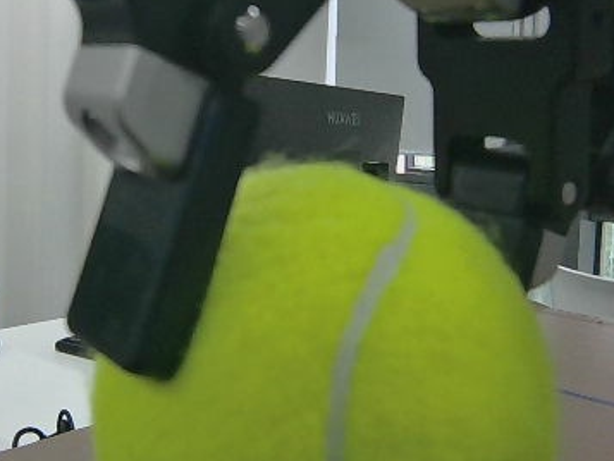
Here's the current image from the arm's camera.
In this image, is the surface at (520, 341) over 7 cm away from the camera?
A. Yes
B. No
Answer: A.
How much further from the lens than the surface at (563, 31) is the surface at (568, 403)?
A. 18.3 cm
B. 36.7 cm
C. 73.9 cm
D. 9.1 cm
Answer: C.
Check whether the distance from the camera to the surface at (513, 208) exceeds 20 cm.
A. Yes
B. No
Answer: B.
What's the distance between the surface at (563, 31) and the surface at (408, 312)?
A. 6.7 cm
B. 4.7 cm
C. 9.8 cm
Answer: A.
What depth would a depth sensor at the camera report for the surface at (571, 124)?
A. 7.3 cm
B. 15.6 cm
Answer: B.
